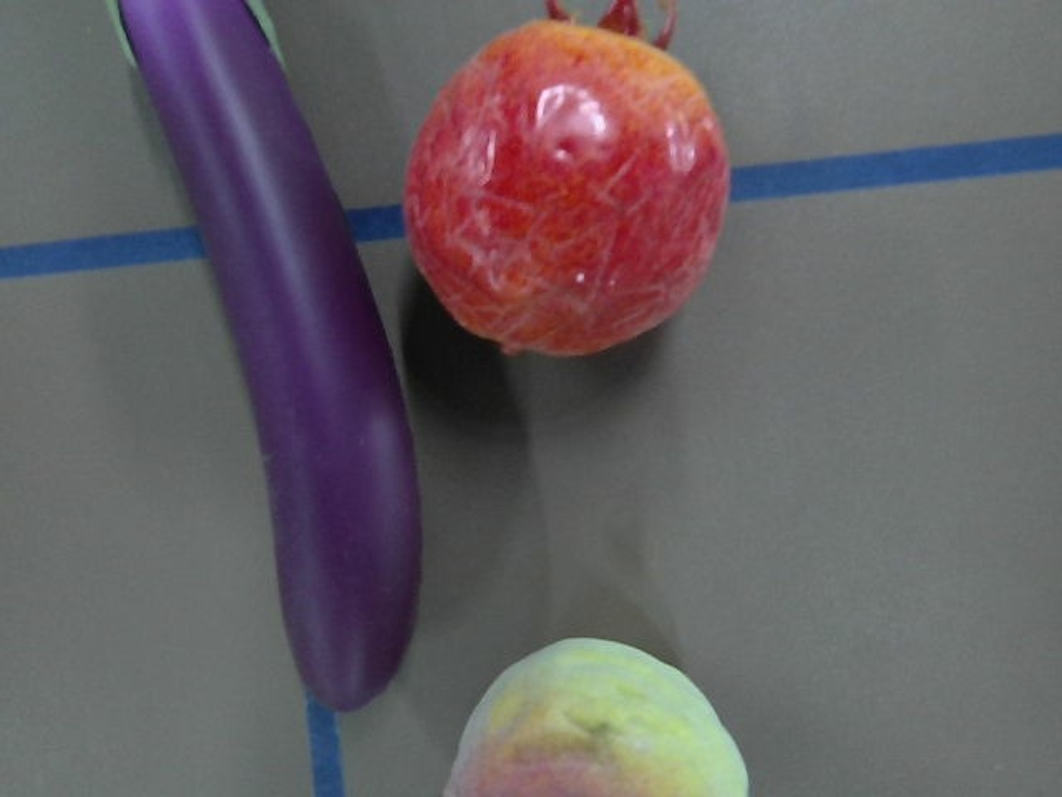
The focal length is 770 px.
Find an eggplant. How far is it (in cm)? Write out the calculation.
Location: (282, 253)
Endpoints: (238, 354), (379, 315)
Size in pixels = sqrt((379 - 238)**2 + (354 - 315)**2) = 146 px
True size ~ 4.0 cm
Depth = focal length * true size / size in pixels = 770 * 4.0 / 146 = 21.1 cm
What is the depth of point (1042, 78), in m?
0.217
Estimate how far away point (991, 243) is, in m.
0.220
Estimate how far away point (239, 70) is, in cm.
20.4
